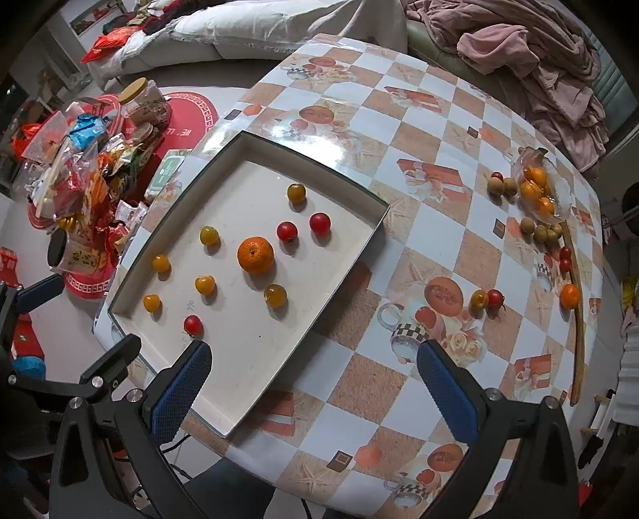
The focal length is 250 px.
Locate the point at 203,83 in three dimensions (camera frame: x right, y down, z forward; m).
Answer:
(-0.688, -1.187, 1.083)

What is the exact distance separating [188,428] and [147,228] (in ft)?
0.882

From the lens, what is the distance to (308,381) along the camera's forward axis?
236 mm

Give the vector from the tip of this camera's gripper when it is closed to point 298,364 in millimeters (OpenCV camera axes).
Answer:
(-17, 58, 111)

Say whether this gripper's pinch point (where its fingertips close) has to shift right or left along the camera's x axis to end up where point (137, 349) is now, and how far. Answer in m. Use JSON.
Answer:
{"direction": "left", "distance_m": 0.115}

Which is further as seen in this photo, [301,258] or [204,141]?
[204,141]

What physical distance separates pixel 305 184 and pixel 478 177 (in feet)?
0.815

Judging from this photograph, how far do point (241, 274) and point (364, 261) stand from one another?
5.20 inches

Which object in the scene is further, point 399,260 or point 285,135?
point 285,135

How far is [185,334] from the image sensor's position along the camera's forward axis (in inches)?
9.60

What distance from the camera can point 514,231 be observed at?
25.7 cm

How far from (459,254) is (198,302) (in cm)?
30.7

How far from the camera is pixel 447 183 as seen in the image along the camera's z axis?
0.275m

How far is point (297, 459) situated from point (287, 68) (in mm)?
602

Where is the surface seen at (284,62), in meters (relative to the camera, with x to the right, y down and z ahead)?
(-0.057, -0.409, 0.346)

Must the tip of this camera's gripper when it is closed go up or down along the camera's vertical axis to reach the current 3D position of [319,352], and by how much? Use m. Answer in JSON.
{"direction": "down", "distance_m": 0.045}

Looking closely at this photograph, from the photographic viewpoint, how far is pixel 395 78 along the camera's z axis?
32.5 centimetres

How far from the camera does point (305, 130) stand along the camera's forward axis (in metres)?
0.301

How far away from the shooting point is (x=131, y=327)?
0.795 feet

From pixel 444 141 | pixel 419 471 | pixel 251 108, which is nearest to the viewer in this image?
pixel 419 471

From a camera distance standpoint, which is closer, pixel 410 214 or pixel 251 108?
pixel 410 214

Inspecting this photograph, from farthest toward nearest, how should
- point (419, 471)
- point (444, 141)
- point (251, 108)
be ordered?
point (251, 108)
point (444, 141)
point (419, 471)

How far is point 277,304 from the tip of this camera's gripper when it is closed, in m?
0.110

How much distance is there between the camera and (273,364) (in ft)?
0.775

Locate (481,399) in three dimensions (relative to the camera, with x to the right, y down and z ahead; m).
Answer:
(0.058, 0.044, 0.062)

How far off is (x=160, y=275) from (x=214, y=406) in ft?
0.552

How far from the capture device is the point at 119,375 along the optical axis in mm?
96
